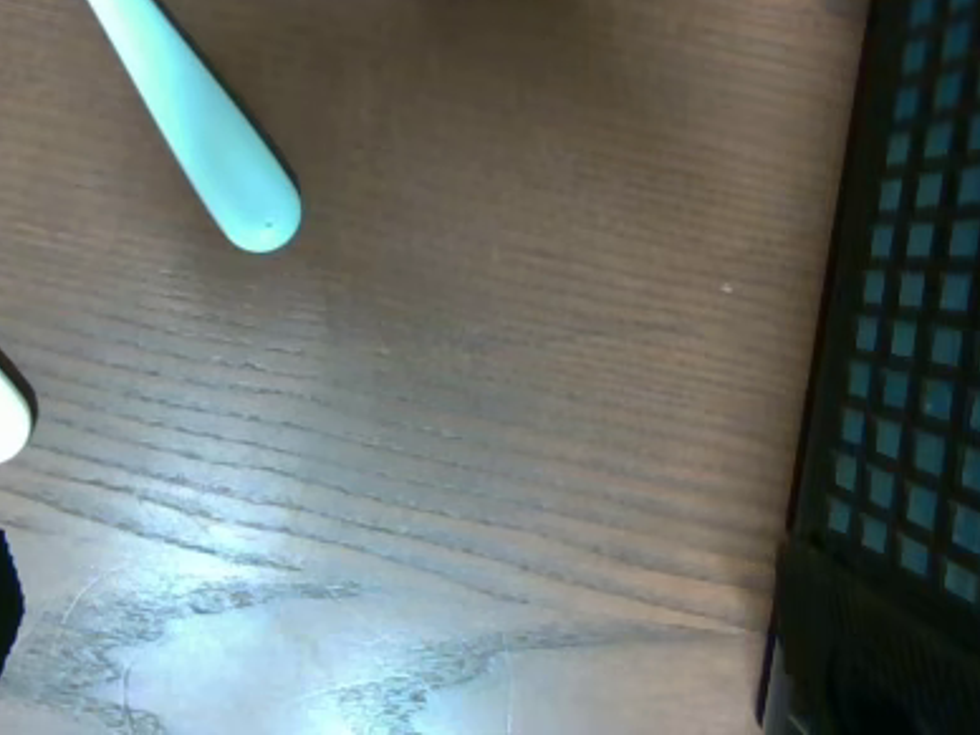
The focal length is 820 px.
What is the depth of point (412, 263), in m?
0.23
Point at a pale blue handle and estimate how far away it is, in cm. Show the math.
Location: (238, 178)
Edge pixels: (144, 101), (201, 63)
Apparent size = sqrt((201 - 144)^2 + (101 - 63)^2) = 69 px
Actual size ≈ 1.8 cm
Distance = focal length * actual size / apparent size = 820 * 1.8 / 69 = 21.4 cm
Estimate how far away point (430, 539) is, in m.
0.23
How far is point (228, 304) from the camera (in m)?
0.22
